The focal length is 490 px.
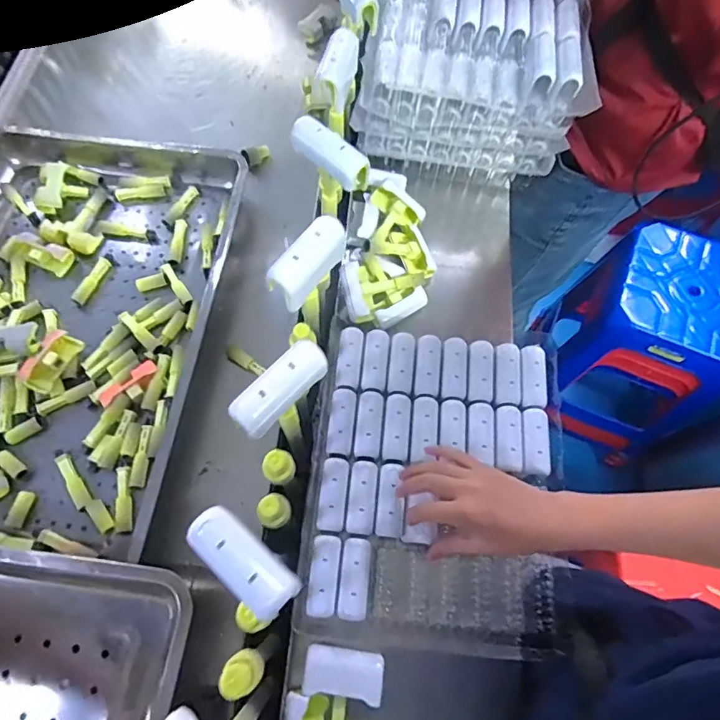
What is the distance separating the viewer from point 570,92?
0.602 m

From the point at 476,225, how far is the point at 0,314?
68.6 centimetres

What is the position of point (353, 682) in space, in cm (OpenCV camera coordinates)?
(-0.6, 31.0, 47.0)

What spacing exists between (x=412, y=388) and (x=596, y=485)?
1.115 m

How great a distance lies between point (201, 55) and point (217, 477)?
2.413 ft

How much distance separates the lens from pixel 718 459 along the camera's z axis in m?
1.291

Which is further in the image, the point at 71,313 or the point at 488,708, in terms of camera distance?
the point at 71,313

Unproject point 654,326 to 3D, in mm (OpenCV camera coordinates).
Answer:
(571, -66, 949)

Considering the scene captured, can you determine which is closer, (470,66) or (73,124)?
(470,66)

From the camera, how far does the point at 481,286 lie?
67.1 cm

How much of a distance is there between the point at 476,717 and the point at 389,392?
34.3 cm

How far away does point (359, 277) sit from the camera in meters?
0.620

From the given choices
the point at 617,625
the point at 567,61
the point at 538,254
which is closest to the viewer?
the point at 617,625

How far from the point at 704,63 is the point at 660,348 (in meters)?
0.533

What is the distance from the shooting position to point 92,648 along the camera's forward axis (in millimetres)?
454

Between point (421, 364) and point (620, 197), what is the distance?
0.446m

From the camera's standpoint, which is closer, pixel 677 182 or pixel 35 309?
pixel 35 309

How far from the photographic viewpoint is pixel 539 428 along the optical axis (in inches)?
22.14

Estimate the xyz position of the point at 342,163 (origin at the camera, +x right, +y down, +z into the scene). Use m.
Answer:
(-0.015, -0.171, 0.426)

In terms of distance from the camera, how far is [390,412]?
0.567 metres

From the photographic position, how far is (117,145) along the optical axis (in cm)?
70.4

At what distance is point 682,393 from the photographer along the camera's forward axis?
40.23 inches

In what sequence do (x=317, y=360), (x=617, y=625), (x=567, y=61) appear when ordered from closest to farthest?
(x=317, y=360)
(x=617, y=625)
(x=567, y=61)
